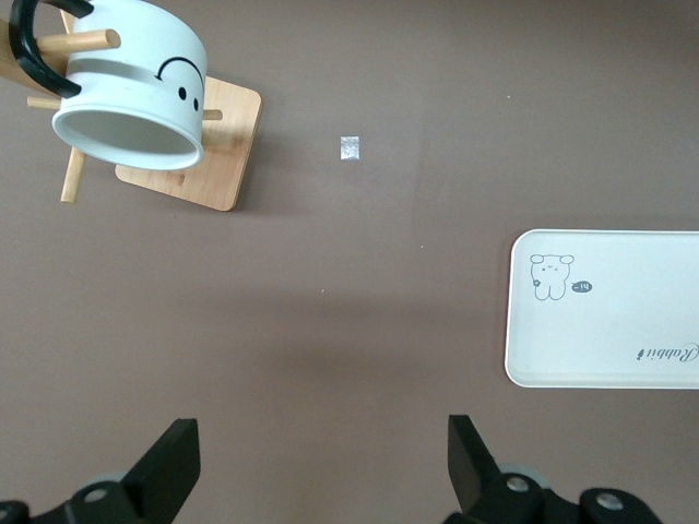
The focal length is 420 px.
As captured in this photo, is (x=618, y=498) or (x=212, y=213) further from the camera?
(x=212, y=213)

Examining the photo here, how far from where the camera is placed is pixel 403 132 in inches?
21.74

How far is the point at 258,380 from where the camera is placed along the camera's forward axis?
0.592 meters

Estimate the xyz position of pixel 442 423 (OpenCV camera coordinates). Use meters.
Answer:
(0.128, 0.222, 0.599)

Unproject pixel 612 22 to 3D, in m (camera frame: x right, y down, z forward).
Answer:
(0.330, -0.312, 0.535)

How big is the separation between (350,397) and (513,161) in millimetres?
392

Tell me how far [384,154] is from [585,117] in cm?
26.7

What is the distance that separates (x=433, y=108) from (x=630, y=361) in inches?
17.48

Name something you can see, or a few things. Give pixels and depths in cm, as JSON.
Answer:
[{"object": "small pale scrap", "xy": [350, 147], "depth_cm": 55.5}]

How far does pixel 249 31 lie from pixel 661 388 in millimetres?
740

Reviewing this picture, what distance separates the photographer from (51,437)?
0.603m

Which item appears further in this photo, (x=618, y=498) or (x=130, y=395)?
(x=130, y=395)

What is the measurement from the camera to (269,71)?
544mm

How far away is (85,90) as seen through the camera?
261mm

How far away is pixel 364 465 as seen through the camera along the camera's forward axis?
60.7cm

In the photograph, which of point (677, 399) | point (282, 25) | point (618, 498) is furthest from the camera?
point (677, 399)

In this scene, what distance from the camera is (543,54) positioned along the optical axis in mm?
540

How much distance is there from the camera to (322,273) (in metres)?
0.574
